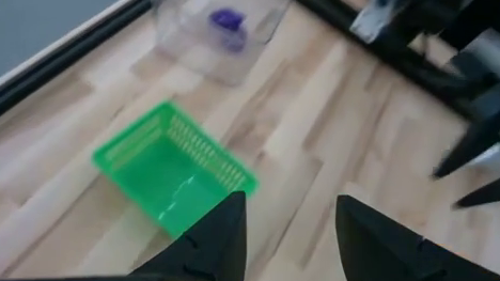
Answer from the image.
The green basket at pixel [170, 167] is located 351 millimetres from the end effector's fingertips.
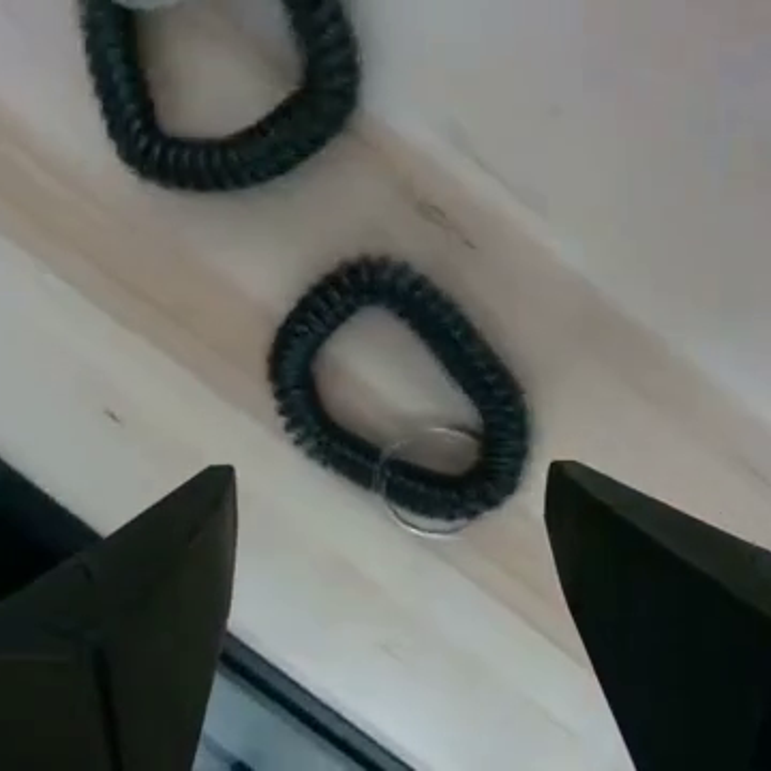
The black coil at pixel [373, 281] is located 41 millimetres from the end effector's fingertips.
